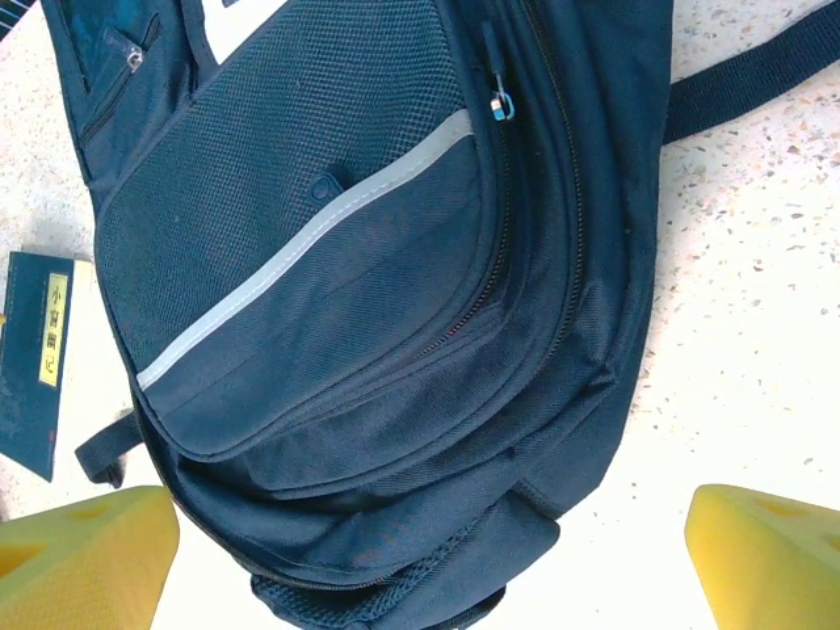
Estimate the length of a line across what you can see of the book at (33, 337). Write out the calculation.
Physical span ≈ 19.1 cm
Edge pixels: (20, 463), (42, 254)
Span in the image = √((42 − 20)² + (463 − 254)²) = 210 px
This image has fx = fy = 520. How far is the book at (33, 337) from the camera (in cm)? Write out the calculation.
Distance = focal length × physical span / span in the image = 520 × 19.1 / 210 = 47.3 cm
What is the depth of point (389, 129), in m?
0.179
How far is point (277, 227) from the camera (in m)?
0.215
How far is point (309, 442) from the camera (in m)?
0.215
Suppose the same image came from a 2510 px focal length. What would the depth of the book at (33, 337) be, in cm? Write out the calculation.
Distance = focal length × physical span / span in the image = 2510 × 19.1 / 210 = 228.3 cm
